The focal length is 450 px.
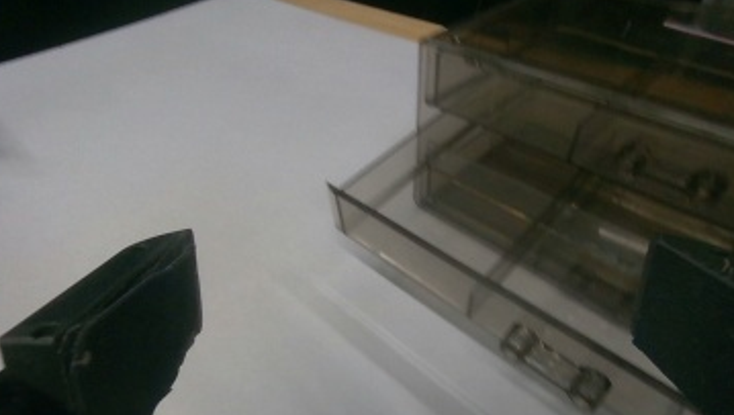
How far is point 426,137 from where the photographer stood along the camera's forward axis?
234mm

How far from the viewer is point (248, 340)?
213 mm

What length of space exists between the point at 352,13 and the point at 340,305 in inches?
18.51

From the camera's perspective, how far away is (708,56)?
0.764 feet

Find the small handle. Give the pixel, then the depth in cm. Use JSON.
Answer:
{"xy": [555, 369], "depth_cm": 14.4}

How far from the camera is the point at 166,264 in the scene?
74 mm

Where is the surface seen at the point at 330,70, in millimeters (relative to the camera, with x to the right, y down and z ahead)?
(-35, -131, 429)

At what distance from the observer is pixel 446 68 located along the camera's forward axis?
21.0 cm

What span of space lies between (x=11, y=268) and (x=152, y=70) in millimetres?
260

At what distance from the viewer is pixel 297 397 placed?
0.191 meters

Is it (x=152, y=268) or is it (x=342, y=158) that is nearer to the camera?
(x=152, y=268)

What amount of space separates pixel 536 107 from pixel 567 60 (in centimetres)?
11.6

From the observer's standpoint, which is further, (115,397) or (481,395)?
(481,395)

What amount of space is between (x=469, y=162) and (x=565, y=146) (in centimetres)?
5.1

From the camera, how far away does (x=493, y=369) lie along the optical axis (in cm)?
19.7

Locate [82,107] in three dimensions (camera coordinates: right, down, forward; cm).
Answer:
(-25.3, -8.9, 39.7)

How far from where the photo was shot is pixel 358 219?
0.197 m

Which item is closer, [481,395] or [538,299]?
[481,395]
